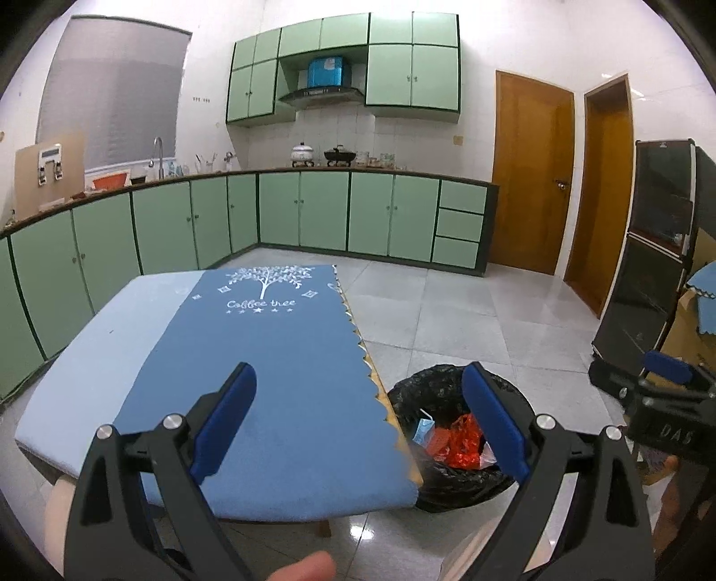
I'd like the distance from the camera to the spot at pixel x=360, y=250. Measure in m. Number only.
2.39
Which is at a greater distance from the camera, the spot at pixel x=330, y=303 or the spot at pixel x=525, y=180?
spot at pixel x=525, y=180
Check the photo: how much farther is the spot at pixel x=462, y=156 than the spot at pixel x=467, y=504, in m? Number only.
1.91
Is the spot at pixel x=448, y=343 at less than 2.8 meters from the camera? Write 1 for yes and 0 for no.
1
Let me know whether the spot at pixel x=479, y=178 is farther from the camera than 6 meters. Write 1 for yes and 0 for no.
0
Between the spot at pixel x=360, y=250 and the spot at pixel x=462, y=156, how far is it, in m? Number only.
1.39
